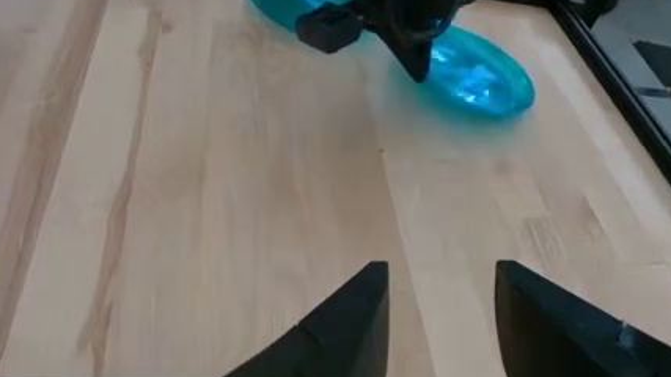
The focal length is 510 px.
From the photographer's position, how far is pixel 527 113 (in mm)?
510

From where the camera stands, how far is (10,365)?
276mm

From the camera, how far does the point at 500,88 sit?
1.648 ft

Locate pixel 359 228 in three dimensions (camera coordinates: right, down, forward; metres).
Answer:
(0.018, 0.029, 0.373)

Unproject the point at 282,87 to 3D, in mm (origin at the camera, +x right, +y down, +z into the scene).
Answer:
(-46, -90, 465)

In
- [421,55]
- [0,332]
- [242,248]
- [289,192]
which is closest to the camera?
[0,332]

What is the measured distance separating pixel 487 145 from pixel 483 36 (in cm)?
20.0

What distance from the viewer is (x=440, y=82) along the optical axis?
49.6cm

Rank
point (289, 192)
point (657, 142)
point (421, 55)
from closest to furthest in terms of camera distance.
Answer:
1. point (289, 192)
2. point (421, 55)
3. point (657, 142)

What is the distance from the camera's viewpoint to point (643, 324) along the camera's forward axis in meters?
0.355

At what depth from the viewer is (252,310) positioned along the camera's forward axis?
0.316 m

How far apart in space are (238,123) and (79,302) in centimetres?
18.0

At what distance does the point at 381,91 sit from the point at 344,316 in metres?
0.428

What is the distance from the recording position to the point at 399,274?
0.351 m

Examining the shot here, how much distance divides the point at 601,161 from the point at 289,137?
30.5 cm

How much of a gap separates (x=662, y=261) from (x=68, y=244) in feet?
1.457

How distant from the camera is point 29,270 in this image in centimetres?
31.2

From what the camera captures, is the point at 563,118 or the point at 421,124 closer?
the point at 421,124

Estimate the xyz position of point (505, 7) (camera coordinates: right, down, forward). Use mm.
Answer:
(229, -245, 668)

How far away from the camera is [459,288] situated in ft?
1.155

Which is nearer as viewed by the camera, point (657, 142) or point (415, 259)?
point (415, 259)

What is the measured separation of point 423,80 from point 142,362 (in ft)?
1.055

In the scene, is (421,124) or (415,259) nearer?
(415,259)
